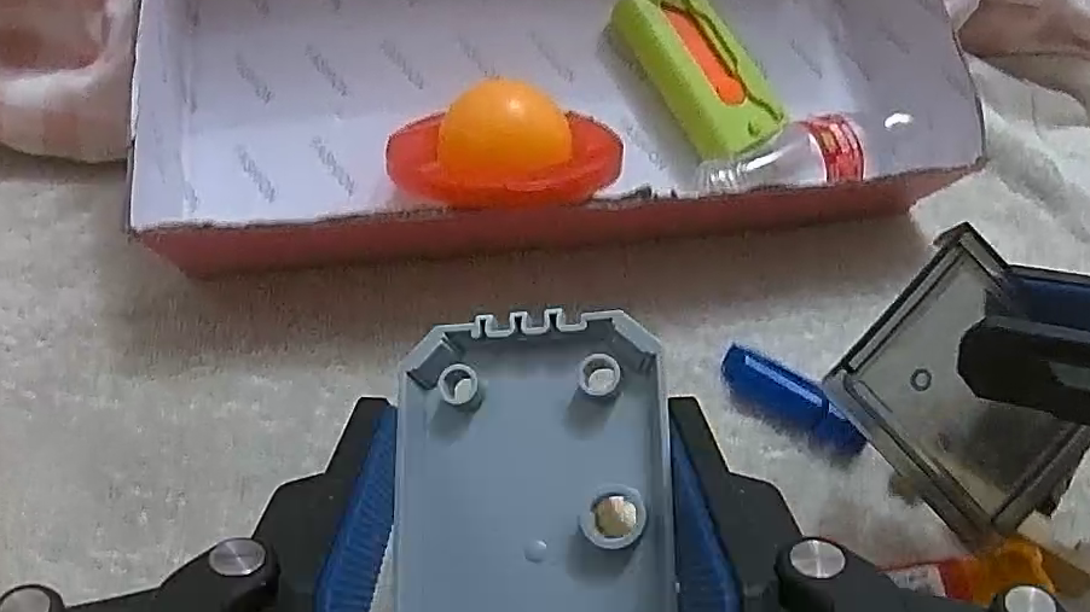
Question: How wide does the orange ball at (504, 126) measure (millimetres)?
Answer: 37

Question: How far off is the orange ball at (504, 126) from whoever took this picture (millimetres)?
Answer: 204

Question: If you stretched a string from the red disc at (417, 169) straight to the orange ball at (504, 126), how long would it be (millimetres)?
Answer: 27

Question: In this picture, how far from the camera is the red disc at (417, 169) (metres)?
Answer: 0.204

